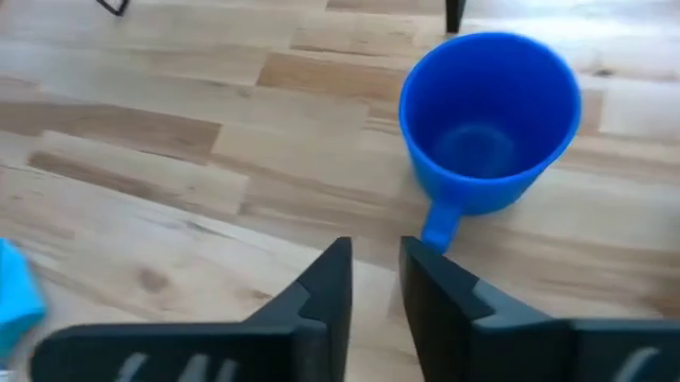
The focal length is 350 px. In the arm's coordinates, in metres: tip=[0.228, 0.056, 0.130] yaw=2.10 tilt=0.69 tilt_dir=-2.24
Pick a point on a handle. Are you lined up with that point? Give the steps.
Handle: at (438, 225)
Spot straight below the gripper: (421, 274)
Offset right in the image ≈ 0.015 m
Offset up in the image ≈ 0.021 m
Image right, in the arm's axes = (cos(yaw), sin(yaw)) = (cos(2.10), sin(2.10)) = (-0.505, 0.863)
Image up, in the arm's axes = (-sin(yaw), cos(yaw)) = (-0.863, -0.505)
Move = offset right · image right + offset up · image up = 0.015 · (-0.505, 0.863) + 0.021 · (-0.863, -0.505) = (-0.026, 0.002) m
New position = tip + move = (0.228, 0.056) + (-0.026, 0.002) = (0.202, 0.058) m
Length of the move = √((-0.026)² + 0.002²) = 0.026 m
Lined up (within 0.02 m)? 0.026 ≥ 0.02, so no
